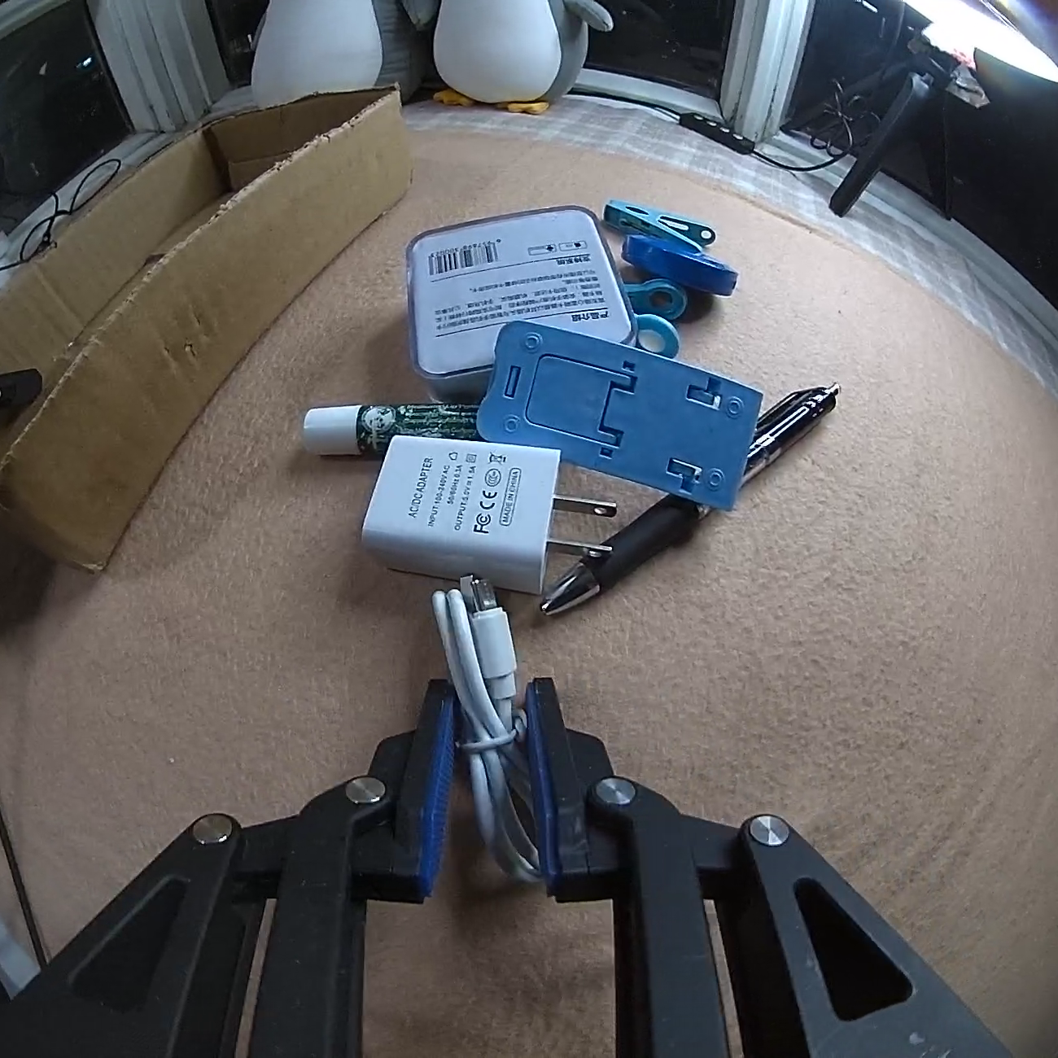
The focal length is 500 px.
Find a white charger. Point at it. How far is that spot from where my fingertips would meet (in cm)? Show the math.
Where the fingertips would meet: pixel (493, 703), depth ~ 12.9 cm
White charger: pixel (452, 509), depth ~ 12.2 cm
Ahead = object depth - fingertip depth = 12.2 - 12.9 = -0.7 cm
Right of the fingertips ~ -1.0 cm
Down from the fingertips ~ -5.0 cm
Straight-line distance = sqrt(ahead**2 + right**2 + down**2) = sqrt((-0.7)**2 + (-1.0)**2 + (-5.0)**2) = 5.1 cm
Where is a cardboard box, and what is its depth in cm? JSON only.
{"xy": [154, 291], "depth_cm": 11.1}
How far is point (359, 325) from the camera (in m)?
0.180
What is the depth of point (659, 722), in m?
0.123
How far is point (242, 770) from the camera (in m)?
0.122
